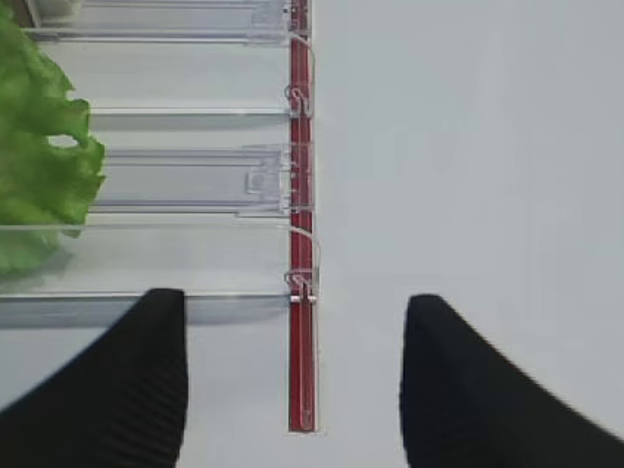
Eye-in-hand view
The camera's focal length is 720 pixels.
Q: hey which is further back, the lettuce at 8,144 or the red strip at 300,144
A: The red strip.
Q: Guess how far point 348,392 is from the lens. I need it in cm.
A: Around 29.4 cm.
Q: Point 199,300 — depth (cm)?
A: Around 31.3 cm.
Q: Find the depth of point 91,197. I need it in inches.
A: Around 11.6 in.
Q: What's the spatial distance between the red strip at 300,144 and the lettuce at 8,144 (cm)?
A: Around 13.9 cm.
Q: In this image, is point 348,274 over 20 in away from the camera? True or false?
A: False.
